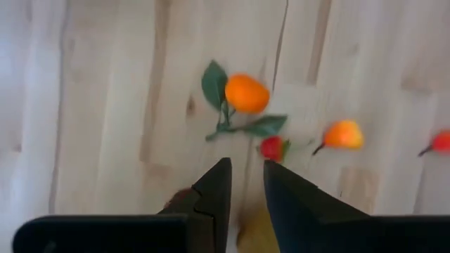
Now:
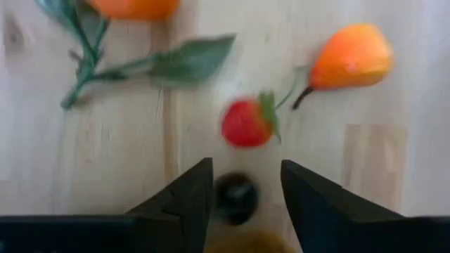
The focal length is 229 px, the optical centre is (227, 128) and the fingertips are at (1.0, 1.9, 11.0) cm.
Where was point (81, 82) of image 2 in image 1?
[217, 131]
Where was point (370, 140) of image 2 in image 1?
[356, 177]
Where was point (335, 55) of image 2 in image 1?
[336, 131]
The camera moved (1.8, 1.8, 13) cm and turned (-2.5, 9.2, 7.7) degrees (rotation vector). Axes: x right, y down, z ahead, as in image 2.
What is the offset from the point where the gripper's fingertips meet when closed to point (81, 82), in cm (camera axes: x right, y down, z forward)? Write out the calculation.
Same point in image 1: (217, 131)
Lens distortion: small
Without the rotation = (217, 131) rotated by (2.5, -9.2, -7.7) degrees = (180, 125)
Shift in x = 180 - 81 = 99 px
Pixels from centre = 180 - 227 = -47 px
Depth = (focal length · move right - pixels from centre · move ahead) / shift = (229 · 1.8 - (-47) · 13) / 99 = (412.2 - (-611)) / 99 = 1023.2 / 99 = 10.3 cm
Right of the camera = (x - centre x) · depth / focal length = (81 - 227) · 10.3 / 229 = -6.6 cm
Down from the camera = (y - centre y) · depth / focal length = (82 - 128) · 10.3 / 229 = -2.1 cm
From the fingertips = (right, down, depth) - fingertips = (-6.6, -2.1, 10.3) - (1.0, 1.9, 11.0) = (-7.6, -4.0, -0.7) cm
Between the fingers? no
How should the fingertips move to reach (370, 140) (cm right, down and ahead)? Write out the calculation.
Same point in image 1: (356, 177)
Lens distortion: small
Without the rotation = (356, 177) rotated by (2.5, -9.2, -7.7) degrees = (315, 150)
Shift in x = 315 - 370 = -55 px
Pixels from centre = 315 - 227 = 88 px
Depth = (focal length · move right - pixels from centre · move ahead) / shift = (229 · 1.8 - 88 · 13) / (-55) = (412.2 - 1144) / (-55) = -731.8 / (-55) = 13.3 cm
Right of the camera ≈ 8.5 cm
Down from the camera ≈ 0.7 cm
From the fingertips = (right, down, depth) - fingertips = (8.5, 0.7, 13.3) - (1.0, 1.9, 11.0) = (7.5, -1.2, 2.3) cm
Between the fingers? no
